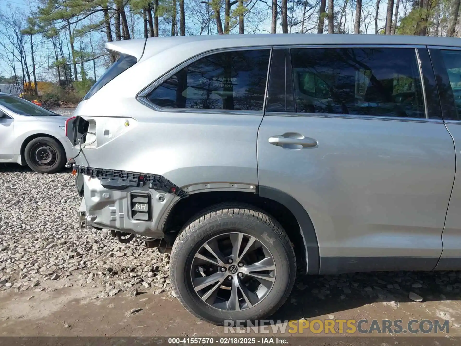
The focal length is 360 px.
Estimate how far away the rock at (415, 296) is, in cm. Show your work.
Endpoints: (408, 294), (422, 300)
Real span ≈ 12.7 cm
Apparent span = √((422 − 408)² + (300 − 294)²) = 15 px
Depth = focal length × real span ÷ apparent span = 360 × 12.7 ÷ 15 = 304.8 cm
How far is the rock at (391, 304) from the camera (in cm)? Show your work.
Endpoints: (384, 302), (396, 308)
Real span ≈ 11.4 cm
Apparent span = √((396 − 384)² + (308 − 302)²) = 13 px
Depth = focal length × real span ÷ apparent span = 360 × 11.4 ÷ 13 = 315.7 cm
